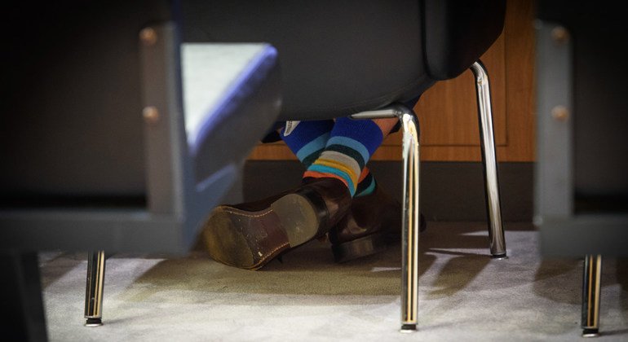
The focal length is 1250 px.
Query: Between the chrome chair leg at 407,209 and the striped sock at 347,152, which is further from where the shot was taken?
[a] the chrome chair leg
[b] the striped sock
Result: [b]
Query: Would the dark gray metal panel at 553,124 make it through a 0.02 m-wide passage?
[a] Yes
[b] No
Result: [b]
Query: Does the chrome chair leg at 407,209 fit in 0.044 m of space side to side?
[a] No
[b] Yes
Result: [b]
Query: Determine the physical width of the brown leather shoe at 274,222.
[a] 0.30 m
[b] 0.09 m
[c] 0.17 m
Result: [b]
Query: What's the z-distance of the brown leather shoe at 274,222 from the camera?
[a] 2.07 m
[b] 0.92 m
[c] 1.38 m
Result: [a]
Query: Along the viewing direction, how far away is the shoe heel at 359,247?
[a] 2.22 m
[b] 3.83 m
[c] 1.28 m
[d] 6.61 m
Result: [a]
